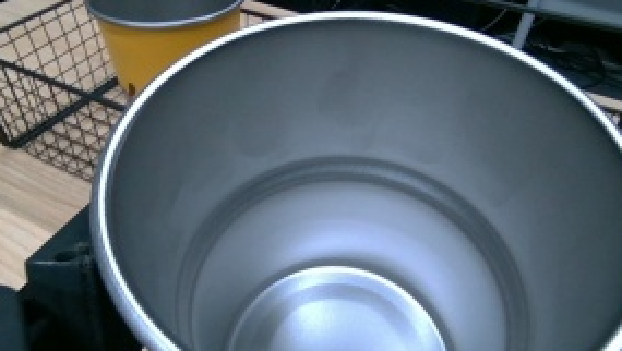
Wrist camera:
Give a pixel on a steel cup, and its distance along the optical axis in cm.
(x=369, y=238), 11.2 cm
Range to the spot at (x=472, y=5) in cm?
In camera coordinates, the spot at (x=472, y=5) has a depth of 146.3 cm.
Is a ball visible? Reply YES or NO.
NO
